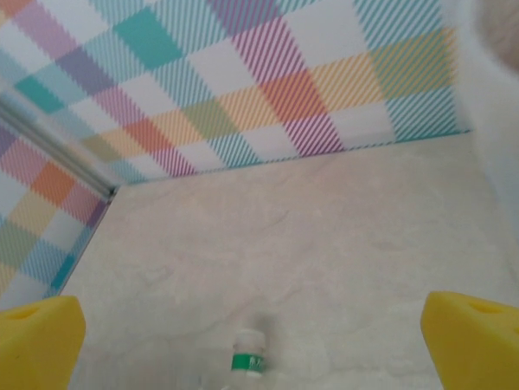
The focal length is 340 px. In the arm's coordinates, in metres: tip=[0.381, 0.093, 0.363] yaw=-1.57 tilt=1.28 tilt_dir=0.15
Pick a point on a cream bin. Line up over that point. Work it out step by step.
Cream bin: pixel (501, 104)
Going straight down, the gripper lands: below the picture
Offset right in the picture ≈ 0.110 m
Offset up in the picture ≈ 0.103 m
Picture right, in the arm's axes = (cos(yaw), sin(yaw)) = (cos(-1.57), sin(-1.57)) = (0.001, -1.000)
Picture up, in the arm's axes = (-sin(yaw), cos(yaw)) = (1.000, 0.001)
Move = offset right * picture right + offset up * picture up = 0.110 * (0.001, -1.000) + 0.103 * (1.000, 0.001) = (0.103, -0.110) m
New position = tip + move = (0.381, 0.093) + (0.103, -0.110) = (0.484, -0.017) m
Length of the move = sqrt(0.103^2 + (-0.110)^2) = 0.151 m
Lined up already (within 0.02 m)? 0.151 >= 0.02, so no
